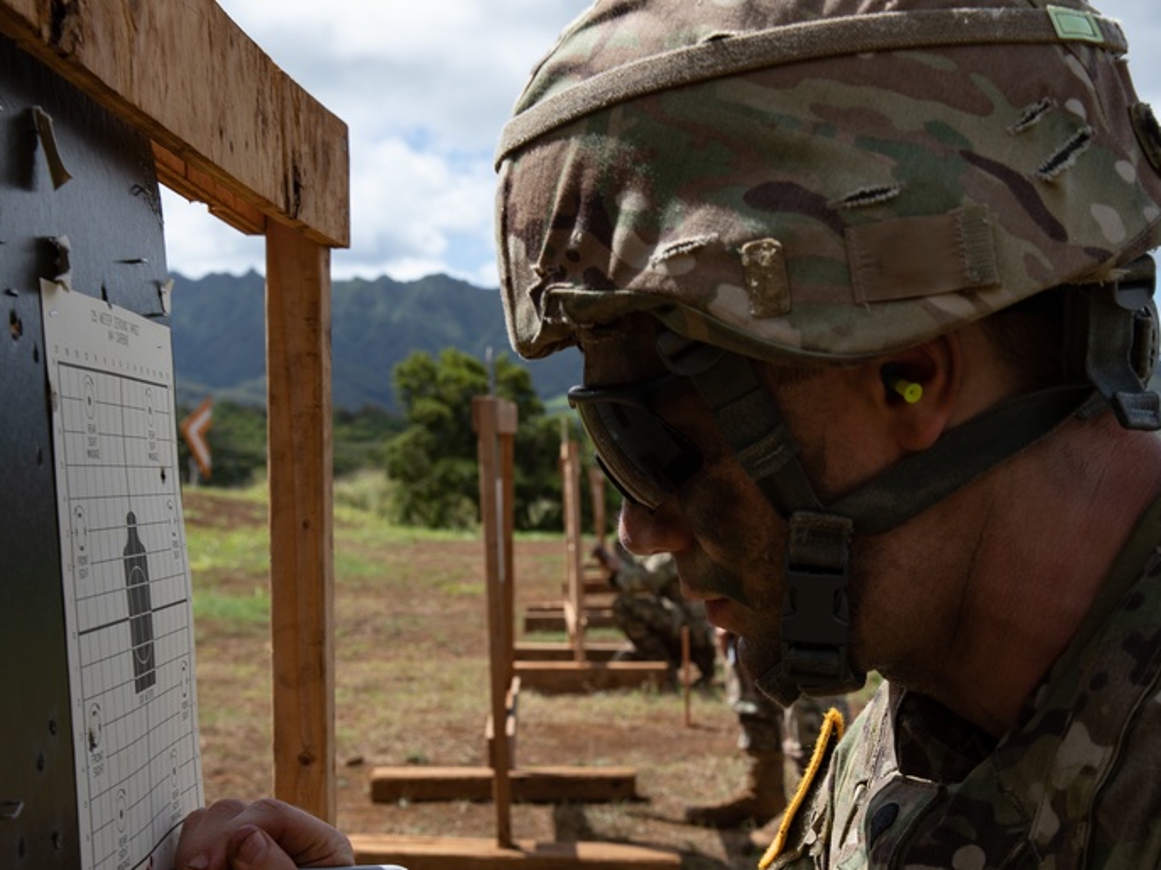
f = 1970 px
Query: How long do you think the sunglasses lens at <636, 446> is? Roughly is fine.
Result: 0.07 metres.
Query: Quick check: width of the vertical wooden post at <301, 522>? Roughly is fine.
Result: 0.04 metres.
Query: What's the depth of the vertical wooden post at <301, 522> in this frame? Roughly is fine.
Result: 1.21 metres.
